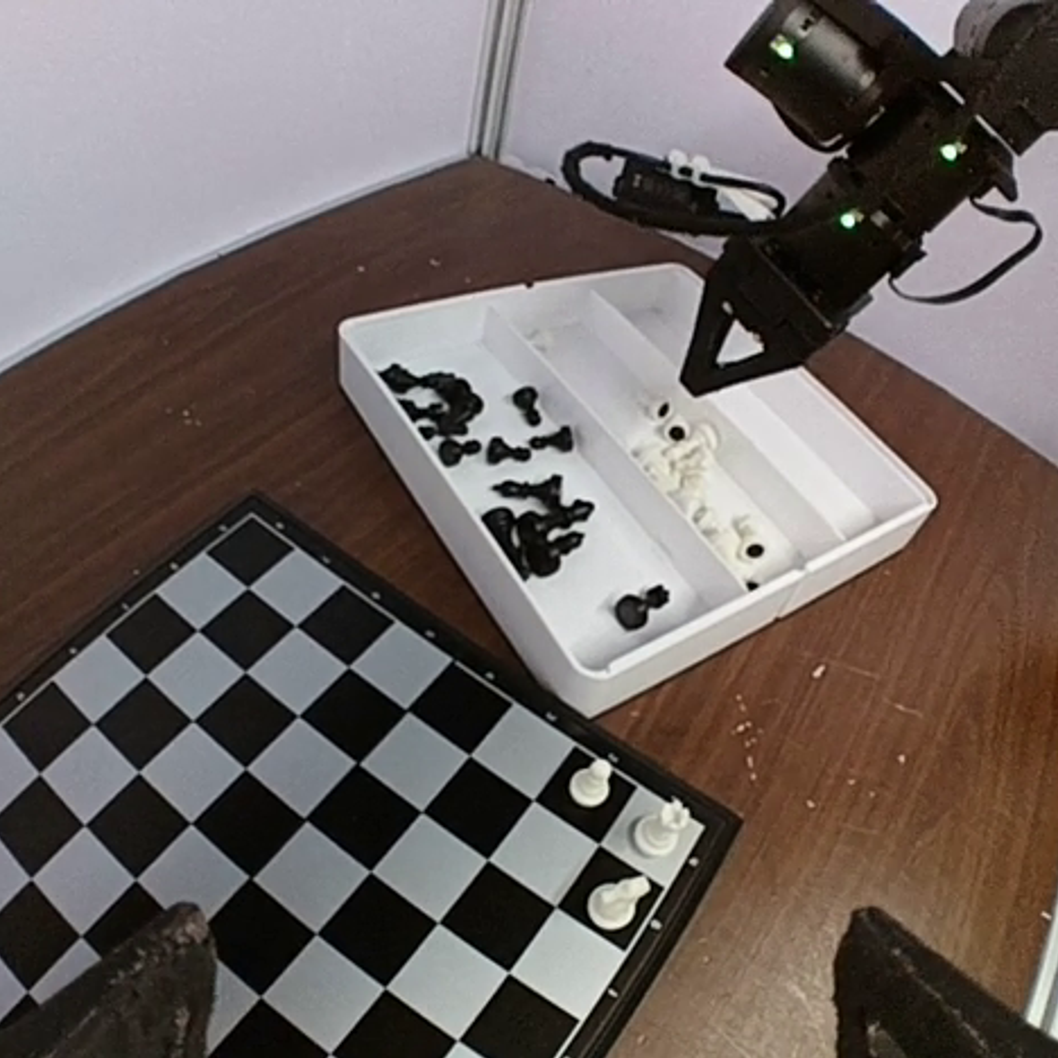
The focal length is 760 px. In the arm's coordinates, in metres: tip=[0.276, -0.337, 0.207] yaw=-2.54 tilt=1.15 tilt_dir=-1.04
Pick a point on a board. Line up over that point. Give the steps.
Board: pixel (265, 744)
Where the gripper would land: (452, 1051)
Offset right in the image: about -0.081 m
Offset up in the image: about 0.112 m
Image right, in the arm's axes = (cos(yaw), sin(yaw)) = (cos(-2.54), sin(-2.54)) = (-0.824, -0.566)
Image up, in the arm's axes = (-sin(yaw), cos(yaw)) = (0.566, -0.824)
Move = offset right * image right + offset up * image up = -0.081 * (-0.824, -0.566) + 0.112 * (0.566, -0.824) = (0.130, -0.046) m
Goal = tip + move = (0.276, -0.337) + (0.130, -0.046) = (0.406, -0.383) m
Distance to move = sqrt(0.130^2 + (-0.046)^2) = 0.138 m
Lined up already (within 0.02 m)? 0.138 >= 0.02, so no
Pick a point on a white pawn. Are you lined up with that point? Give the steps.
White pawn: pixel (613, 903)
Where the gripper would land: (452, 1051)
Offset right in the image: about 0.053 m
Offset up in the image: about 0.053 m
Image right, in the arm's axes = (cos(yaw), sin(yaw)) = (cos(-2.54), sin(-2.54)) = (-0.824, -0.566)
Image up, in the arm's axes = (-sin(yaw), cos(yaw)) = (0.566, -0.824)
Move = offset right * image right + offset up * image up = 0.053 * (-0.824, -0.566) + 0.053 * (0.566, -0.824) = (-0.014, -0.074) m
Goal = tip + move = (0.276, -0.337) + (-0.014, -0.074) = (0.262, -0.411) m
Distance to move = sqrt((-0.014)^2 + (-0.074)^2) = 0.075 m
Lined up (within 0.02 m)? 0.075 >= 0.02, so no
